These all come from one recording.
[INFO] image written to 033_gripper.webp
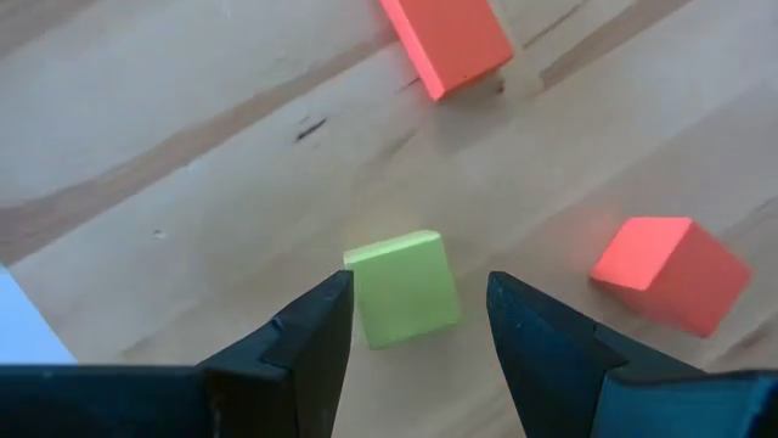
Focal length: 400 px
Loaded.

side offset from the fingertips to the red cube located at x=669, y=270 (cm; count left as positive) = -8.2
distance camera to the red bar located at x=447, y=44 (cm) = 13.3
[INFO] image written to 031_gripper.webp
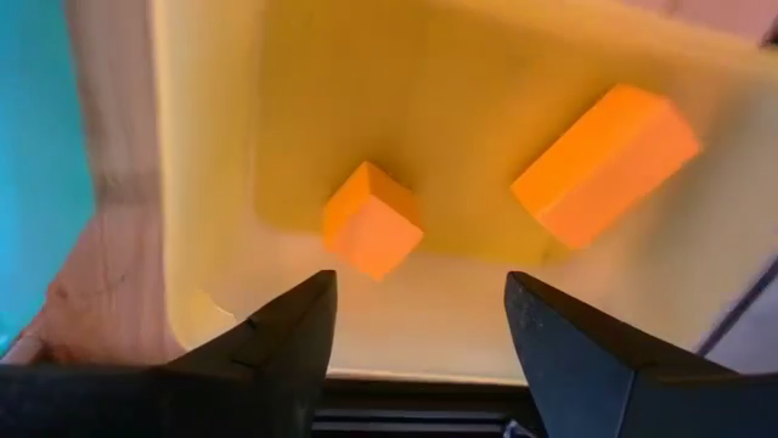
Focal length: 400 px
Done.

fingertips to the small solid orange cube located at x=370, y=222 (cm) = 5.3
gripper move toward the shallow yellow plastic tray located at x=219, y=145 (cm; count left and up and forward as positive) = [8.1, 3.0, 6.5]
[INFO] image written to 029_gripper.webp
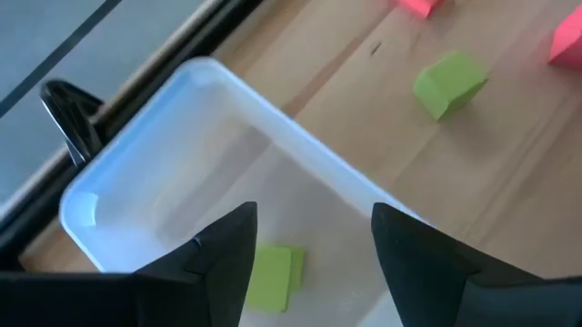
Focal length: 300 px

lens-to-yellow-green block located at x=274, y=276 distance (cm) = 14.7
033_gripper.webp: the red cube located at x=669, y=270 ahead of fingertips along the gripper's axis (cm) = 2.1
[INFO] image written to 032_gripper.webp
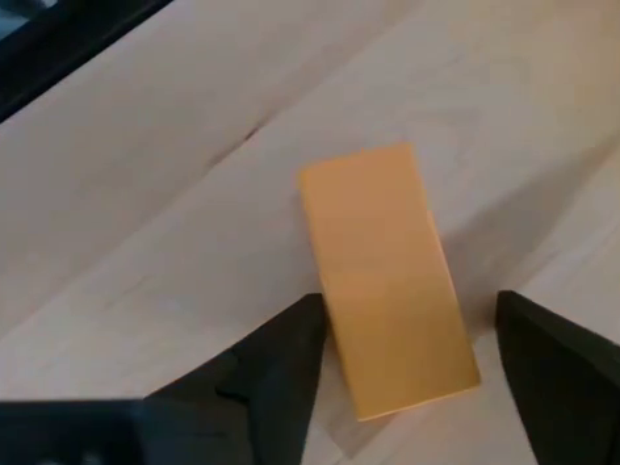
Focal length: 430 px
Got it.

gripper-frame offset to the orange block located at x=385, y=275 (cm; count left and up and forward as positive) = [0.7, 1.4, -0.9]
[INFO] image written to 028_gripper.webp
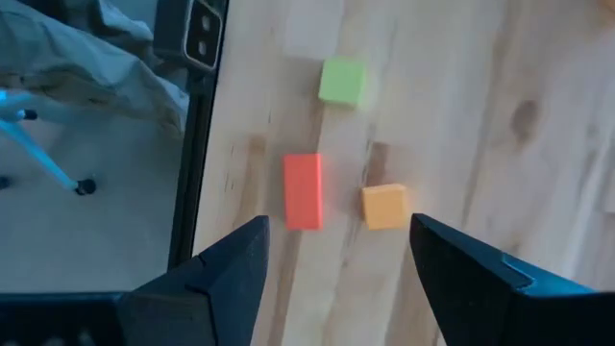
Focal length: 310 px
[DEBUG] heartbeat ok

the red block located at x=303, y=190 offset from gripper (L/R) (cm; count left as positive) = 1.8
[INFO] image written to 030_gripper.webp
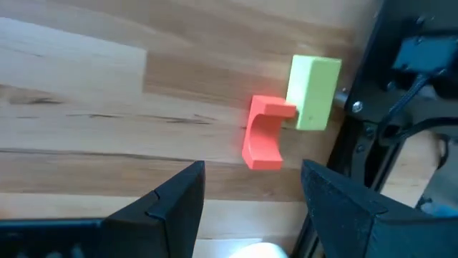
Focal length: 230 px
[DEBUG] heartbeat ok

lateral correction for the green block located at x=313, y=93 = right
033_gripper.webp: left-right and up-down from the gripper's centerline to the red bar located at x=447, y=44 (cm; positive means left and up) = [-0.8, 6.7]
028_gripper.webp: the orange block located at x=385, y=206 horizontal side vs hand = right
